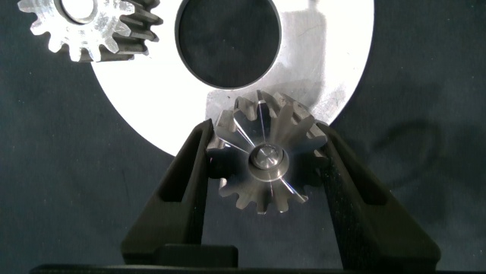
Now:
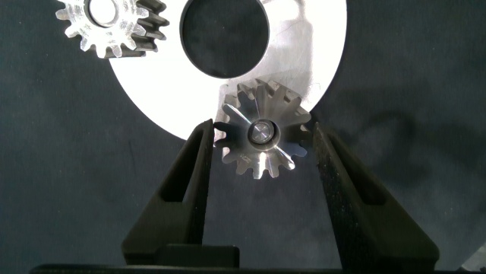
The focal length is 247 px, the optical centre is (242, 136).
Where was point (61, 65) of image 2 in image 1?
[47, 85]
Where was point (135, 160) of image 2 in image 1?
[129, 191]
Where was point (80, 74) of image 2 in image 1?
[68, 96]
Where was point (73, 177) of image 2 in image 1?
[59, 207]
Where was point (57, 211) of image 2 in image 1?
[40, 243]
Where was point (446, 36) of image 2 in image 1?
out of view
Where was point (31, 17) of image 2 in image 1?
[12, 31]
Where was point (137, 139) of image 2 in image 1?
[131, 168]
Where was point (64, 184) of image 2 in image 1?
[48, 214]
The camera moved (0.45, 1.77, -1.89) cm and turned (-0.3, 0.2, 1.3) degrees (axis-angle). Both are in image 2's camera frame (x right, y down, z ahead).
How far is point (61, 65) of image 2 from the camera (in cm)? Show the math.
In image 1: (47, 85)
Lens distortion: small
Corrected for the turn = (47, 85) rotated by (0.3, -0.2, -1.3) degrees = (44, 88)
Shift in y = 88 - 65 = 23 px
Pixels from centre = 88 - 136 = -48 px
Depth = (focal length * move down - pixels from centre * move ahead) / shift = (247 * 1.77 - (-48) * (-1.89)) / 23 = (437.19 - 90.72) / 23 = 346.47 / 23 = 15.1 cm
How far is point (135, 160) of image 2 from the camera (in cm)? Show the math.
In image 1: (129, 191)
Lens distortion: small
Corrected for the turn = (129, 191) rotated by (0.3, -0.2, -1.3) degrees = (129, 192)
Shift in y = 192 - 160 = 32 px
Pixels from centre = 192 - 136 = 56 px
Depth = (focal length * move down - pixels from centre * move ahead) / shift = (247 * 1.77 - 56 * (-1.89)) / 32 = (437.19 - (-105.84)) / 32 = 543.03 / 32 = 17.0 cm
